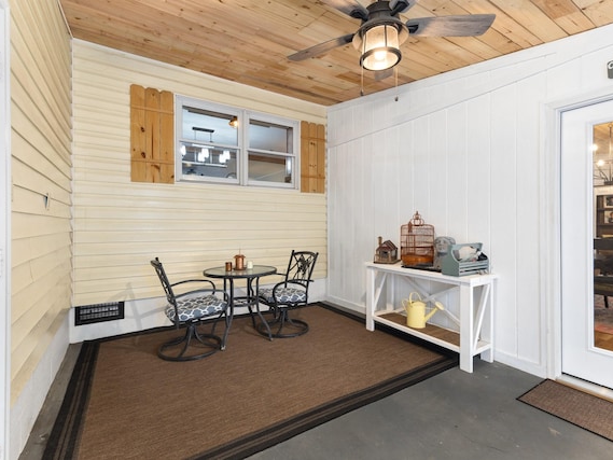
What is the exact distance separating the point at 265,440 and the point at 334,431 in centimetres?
43

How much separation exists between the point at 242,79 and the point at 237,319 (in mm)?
3066

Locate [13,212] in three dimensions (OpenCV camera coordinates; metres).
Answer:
(-1.46, -0.09, 1.59)

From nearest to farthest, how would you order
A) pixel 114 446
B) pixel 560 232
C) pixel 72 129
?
pixel 114 446
pixel 560 232
pixel 72 129

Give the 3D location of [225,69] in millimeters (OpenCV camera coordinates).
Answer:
(-947, -1880, 3762)

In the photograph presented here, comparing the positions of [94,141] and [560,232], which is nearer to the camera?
[560,232]

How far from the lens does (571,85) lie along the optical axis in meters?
2.50

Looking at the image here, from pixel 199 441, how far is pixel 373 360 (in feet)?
5.37

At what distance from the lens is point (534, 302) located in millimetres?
2722

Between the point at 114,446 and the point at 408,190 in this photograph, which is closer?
the point at 114,446

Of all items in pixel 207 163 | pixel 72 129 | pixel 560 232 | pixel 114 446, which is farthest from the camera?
pixel 207 163

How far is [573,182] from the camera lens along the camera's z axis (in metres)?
2.55

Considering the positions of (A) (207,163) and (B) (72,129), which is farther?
(A) (207,163)

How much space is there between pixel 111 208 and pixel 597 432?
4.41 m

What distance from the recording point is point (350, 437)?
194 cm

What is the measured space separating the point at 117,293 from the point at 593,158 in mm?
4550

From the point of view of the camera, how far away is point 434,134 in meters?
3.49

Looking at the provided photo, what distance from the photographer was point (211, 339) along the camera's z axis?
3.45 m

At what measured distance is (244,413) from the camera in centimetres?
216

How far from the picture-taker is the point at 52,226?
245cm

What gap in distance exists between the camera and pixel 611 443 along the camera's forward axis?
73.9 inches

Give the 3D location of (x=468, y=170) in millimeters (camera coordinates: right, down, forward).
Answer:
(1600, -586, 3184)

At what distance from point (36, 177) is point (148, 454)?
178 cm
